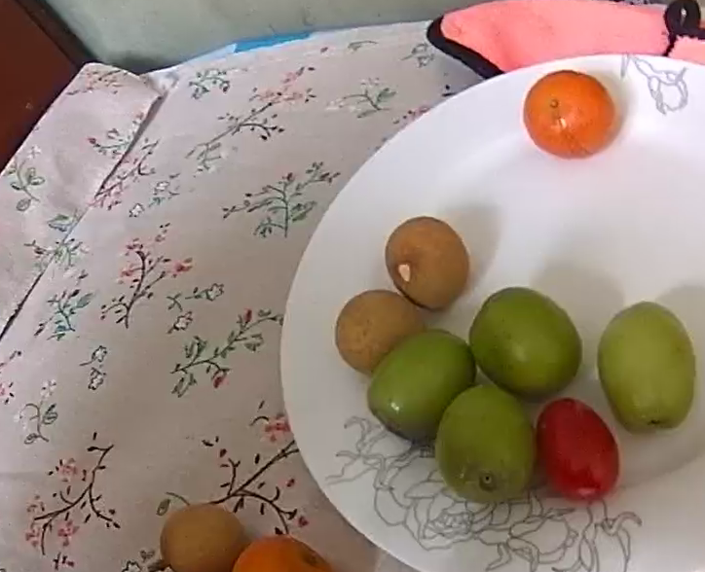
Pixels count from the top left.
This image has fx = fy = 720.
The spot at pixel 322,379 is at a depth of 24.2 cm.
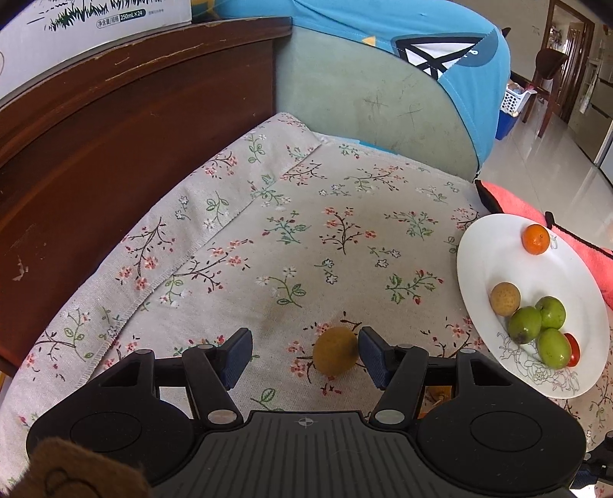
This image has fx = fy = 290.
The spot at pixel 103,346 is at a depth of 16.1 cm.
